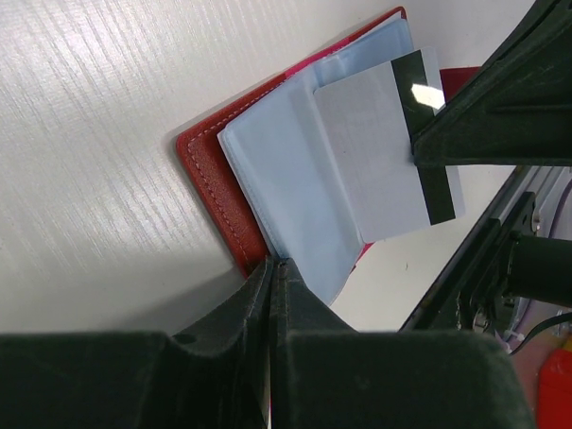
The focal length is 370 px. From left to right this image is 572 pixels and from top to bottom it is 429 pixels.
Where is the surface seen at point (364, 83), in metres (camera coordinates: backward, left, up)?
(-0.162, -0.034, 0.057)

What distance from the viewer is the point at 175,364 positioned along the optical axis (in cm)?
3.5

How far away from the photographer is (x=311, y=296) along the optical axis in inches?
3.93

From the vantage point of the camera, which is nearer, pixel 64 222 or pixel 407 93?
pixel 64 222

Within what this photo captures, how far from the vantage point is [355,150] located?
171 mm

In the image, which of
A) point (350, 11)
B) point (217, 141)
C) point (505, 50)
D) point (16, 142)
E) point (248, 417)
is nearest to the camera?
point (248, 417)

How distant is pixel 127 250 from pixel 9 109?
1.88 inches

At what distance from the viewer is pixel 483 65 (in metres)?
0.16

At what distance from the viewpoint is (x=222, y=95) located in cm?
13.4

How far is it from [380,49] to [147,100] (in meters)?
0.12

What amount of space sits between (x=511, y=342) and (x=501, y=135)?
34.7 cm

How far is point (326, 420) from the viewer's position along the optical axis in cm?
2.9

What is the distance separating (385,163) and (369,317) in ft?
0.31

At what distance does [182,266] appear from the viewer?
0.13 meters

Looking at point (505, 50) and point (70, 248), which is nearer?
point (70, 248)

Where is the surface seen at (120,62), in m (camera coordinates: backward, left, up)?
(-0.109, 0.048, 0.044)

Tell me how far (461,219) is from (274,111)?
0.22 m

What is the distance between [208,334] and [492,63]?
0.16 m

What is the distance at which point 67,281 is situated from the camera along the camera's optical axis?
0.10m

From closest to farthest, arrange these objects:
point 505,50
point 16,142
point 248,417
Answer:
point 248,417 < point 16,142 < point 505,50

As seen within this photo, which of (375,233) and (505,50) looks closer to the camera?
(505,50)

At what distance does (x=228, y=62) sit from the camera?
134 mm

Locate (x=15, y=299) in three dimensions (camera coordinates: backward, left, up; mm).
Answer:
(-96, 70, -22)
